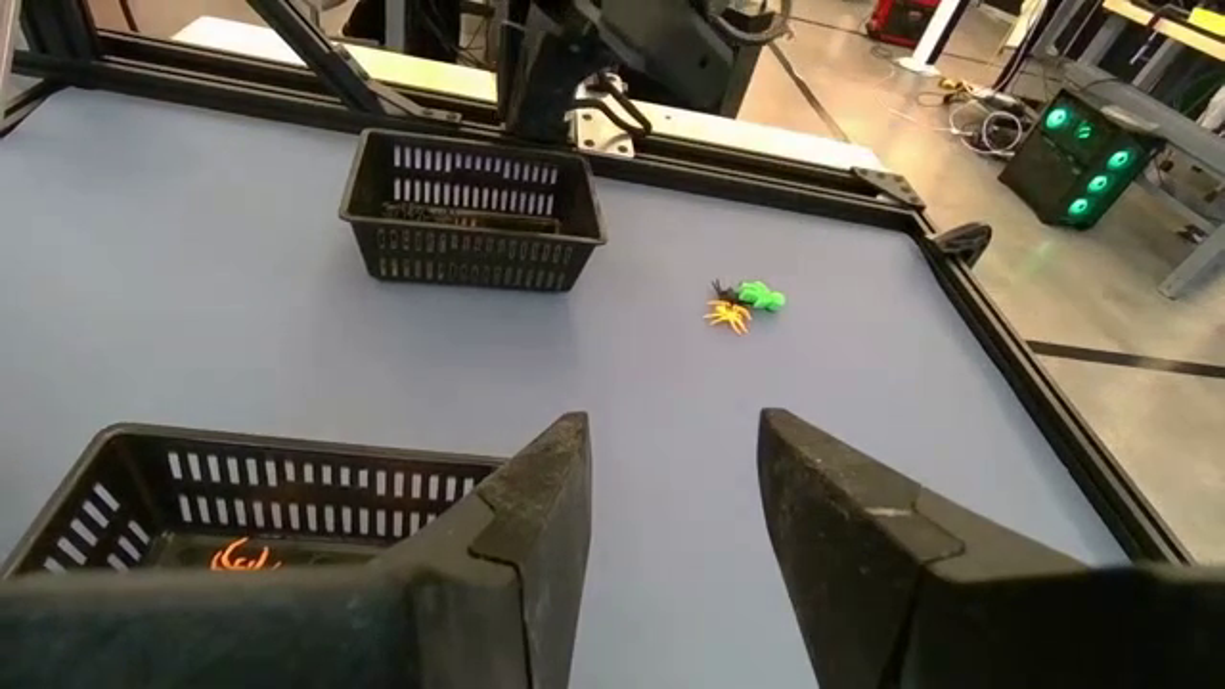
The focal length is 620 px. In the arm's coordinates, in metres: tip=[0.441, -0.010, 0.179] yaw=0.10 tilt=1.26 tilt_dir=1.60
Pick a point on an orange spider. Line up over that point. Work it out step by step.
Orange spider: at (730, 314)
Spot straight below the gripper: below the picture
Gap right in the picture ≈ 0.110 m
Gap up in the picture ≈ 0.281 m
Picture right, in the arm's axes = (cos(yaw), sin(yaw)) = (cos(0.10), sin(0.10)) = (0.995, 0.100)
Picture up, in the arm's axes = (-sin(yaw), cos(yaw)) = (-0.100, 0.995)
Move = gap right · picture right + gap up · picture up = 0.110 · (0.995, 0.100) + 0.281 · (-0.100, 0.995) = (0.081, 0.291) m
Goal = tip + move = (0.441, -0.010) + (0.081, 0.291) = (0.522, 0.281) m
Length of the move = √(0.081² + 0.291²) = 0.302 m
Lined up before the move (within 0.02 m)? 0.302 ≥ 0.02, so no
